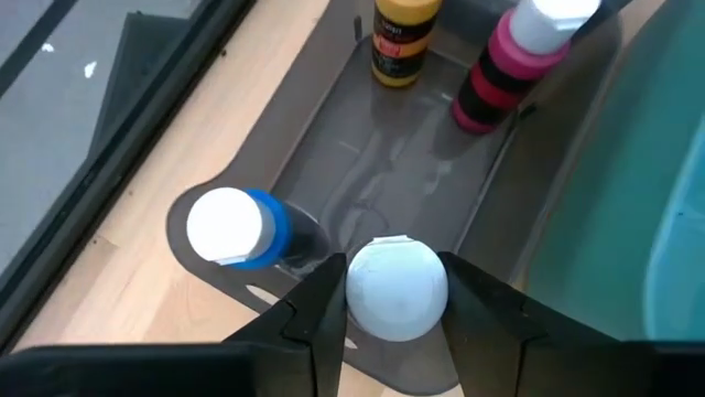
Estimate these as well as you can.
So is point (x=651, y=99) further from the camera than 0.065 m, would you say? (Y/N)

Y

How far is the white cap at pixel (x=237, y=228) from where the picture was taken in m?

0.123 m

Is it the case that the grey tray at pixel (x=353, y=165) is closer to the camera than the white-capped paint bottle at pixel (x=397, y=289)? (Y/N)

N

Please identify which of point (x=162, y=314) and the yellow bottle at pixel (x=402, y=39) is nearest the camera.

The yellow bottle at pixel (x=402, y=39)

Looking at this photo, is point (x=479, y=293) farther from the camera than point (x=108, y=139)? (Y/N)

N

Which has the larger depth value, point (x=614, y=150) or point (x=451, y=285)?

Point (x=614, y=150)

how far is it the yellow bottle at pixel (x=402, y=39) to the grey tray at pixel (x=353, y=165)
(Unit: m)

0.081 m

